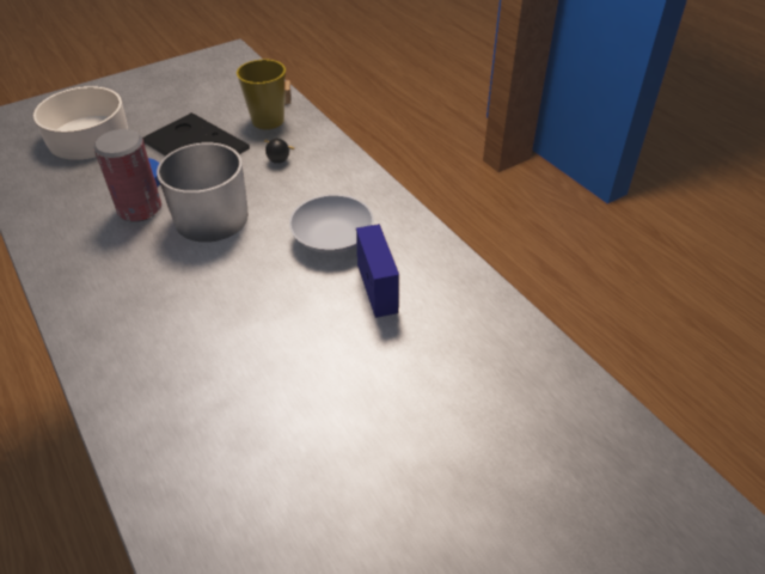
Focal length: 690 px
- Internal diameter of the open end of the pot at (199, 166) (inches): 4.3 inches
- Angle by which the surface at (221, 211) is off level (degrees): 88 degrees
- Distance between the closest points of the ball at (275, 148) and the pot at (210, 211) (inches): 3.6 inches
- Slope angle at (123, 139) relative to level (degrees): 0 degrees
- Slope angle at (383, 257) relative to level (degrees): 0 degrees
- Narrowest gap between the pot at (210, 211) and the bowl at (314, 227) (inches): 2.8 inches
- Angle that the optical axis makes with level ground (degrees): 46 degrees
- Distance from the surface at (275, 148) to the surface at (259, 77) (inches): 6.9 inches
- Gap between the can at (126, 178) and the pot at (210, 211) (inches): 0.9 inches
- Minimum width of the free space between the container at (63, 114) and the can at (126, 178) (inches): 5.4 inches
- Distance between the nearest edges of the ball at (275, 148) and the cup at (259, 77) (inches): 2.9 inches
